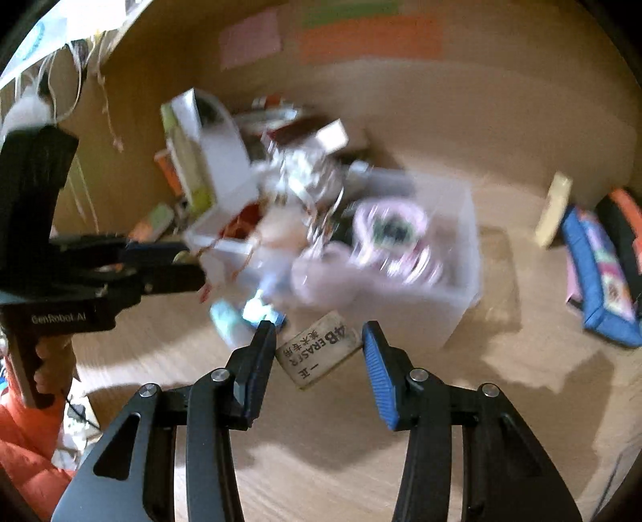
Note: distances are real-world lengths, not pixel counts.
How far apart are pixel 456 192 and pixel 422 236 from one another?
92mm

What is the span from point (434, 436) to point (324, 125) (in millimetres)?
396

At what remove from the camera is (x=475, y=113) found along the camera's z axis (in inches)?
8.61

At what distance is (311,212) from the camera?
22.3 centimetres

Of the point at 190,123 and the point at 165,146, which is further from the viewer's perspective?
the point at 165,146

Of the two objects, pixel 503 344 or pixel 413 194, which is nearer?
pixel 503 344

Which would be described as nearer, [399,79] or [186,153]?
[399,79]

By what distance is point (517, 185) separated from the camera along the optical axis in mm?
242

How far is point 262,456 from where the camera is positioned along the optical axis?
135 millimetres

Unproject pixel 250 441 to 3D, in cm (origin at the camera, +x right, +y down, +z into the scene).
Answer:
(-5.0, 13.0, 14.4)

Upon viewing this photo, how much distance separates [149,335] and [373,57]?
444 mm

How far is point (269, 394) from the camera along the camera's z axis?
17.2 cm

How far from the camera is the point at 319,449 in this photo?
0.14 metres

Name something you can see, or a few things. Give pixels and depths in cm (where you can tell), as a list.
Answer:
- bin (461, 281)
- tan eraser block (318, 353): 11.5 cm

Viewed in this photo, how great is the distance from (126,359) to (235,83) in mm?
473

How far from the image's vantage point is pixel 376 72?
248 mm

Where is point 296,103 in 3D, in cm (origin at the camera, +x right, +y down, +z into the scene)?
(-3.4, -26.2, 33.6)

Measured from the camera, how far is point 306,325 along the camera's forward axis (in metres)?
0.22
